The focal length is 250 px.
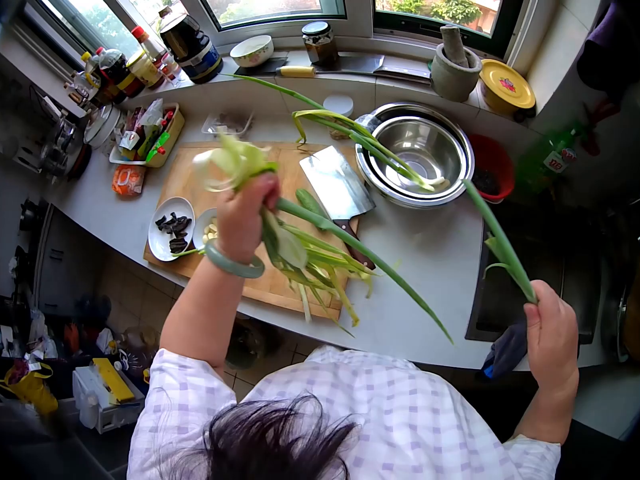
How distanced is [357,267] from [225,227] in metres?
0.200

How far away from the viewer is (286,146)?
23.07 inches

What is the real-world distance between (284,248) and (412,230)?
1.153 ft

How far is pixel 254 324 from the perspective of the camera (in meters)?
1.157

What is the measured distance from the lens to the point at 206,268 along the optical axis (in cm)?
24.7

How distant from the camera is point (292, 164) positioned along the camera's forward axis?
1.888ft

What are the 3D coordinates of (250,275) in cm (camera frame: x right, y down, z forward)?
(-7.7, 4.0, 26.8)

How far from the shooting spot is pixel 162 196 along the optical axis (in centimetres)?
63.1

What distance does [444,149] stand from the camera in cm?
48.0

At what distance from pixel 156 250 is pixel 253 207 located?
1.692ft

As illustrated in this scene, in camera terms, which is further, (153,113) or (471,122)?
(153,113)

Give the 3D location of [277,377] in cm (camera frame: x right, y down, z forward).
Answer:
(-5.6, 18.5, 29.0)

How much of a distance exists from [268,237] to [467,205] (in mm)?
459

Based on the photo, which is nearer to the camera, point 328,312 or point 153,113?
point 328,312

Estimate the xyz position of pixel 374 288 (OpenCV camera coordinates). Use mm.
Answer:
(113, 100, 494)

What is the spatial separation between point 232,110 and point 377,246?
628mm

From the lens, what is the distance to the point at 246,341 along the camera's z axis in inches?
43.59

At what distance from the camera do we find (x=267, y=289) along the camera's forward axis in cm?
52.4

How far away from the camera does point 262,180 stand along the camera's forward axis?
220mm

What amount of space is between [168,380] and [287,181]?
0.489 metres
